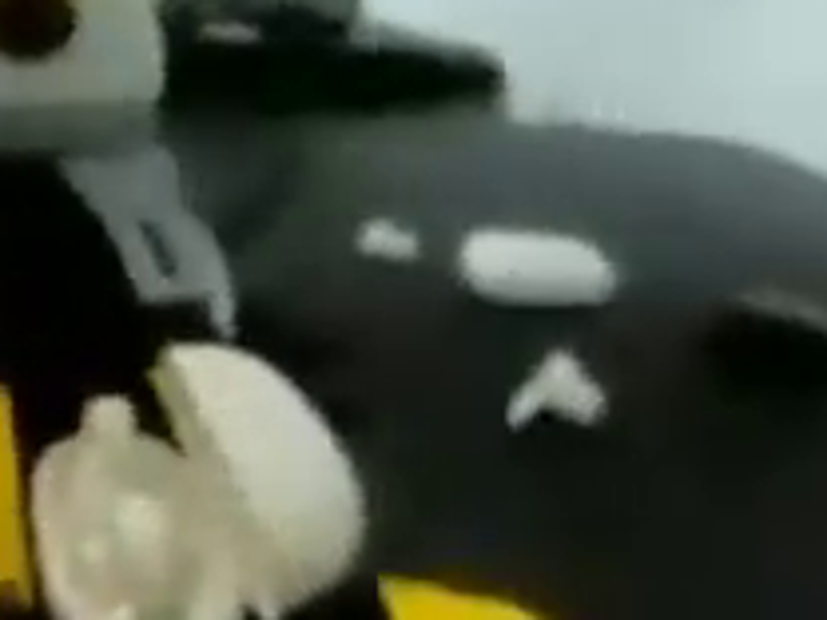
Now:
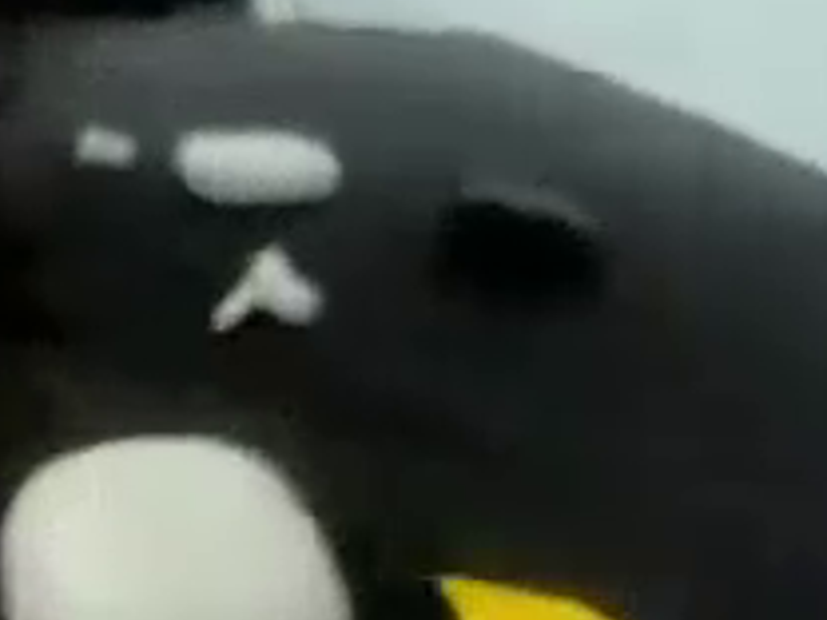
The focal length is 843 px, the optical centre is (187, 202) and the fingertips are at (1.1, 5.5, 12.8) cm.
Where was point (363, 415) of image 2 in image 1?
[620, 515]
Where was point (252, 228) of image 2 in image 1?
[538, 329]
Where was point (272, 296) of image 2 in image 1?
[559, 396]
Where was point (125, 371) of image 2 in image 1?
[398, 461]
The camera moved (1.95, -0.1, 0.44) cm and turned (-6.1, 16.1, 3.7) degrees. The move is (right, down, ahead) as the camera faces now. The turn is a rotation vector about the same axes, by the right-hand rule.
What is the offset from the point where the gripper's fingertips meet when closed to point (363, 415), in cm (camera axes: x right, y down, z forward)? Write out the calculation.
Same point in image 1: (620, 515)
Lens distortion: too large to triangulate
Depth ≈ 19.8 cm
Right of the camera ≈ 4.3 cm
Down from the camera ≈ 5.2 cm
From the fingertips = (right, down, depth) − fingertips = (4.3, 5.2, 19.8) − (1.1, 5.5, 12.8) = (3.2, -0.3, 7.0) cm
Between the fingers? no
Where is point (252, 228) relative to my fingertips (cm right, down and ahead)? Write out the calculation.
Same point in image 1: (538, 329)
Lens distortion: too large to triangulate
Depth ≈ 30.5 cm
Right of the camera = (x − centre x) × depth / focal length = (252 − 187) × 30.5 / 843 = 2.4 cm
Down from the camera = (y − centre y) × depth / focal length = (228 − 202) × 30.5 / 843 = 0.9 cm
From the fingertips = (right, down, depth) − fingertips = (2.4, 0.9, 30.5) − (1.1, 5.5, 12.8) = (1.3, -4.6, 17.7) cm
Between the fingers? no
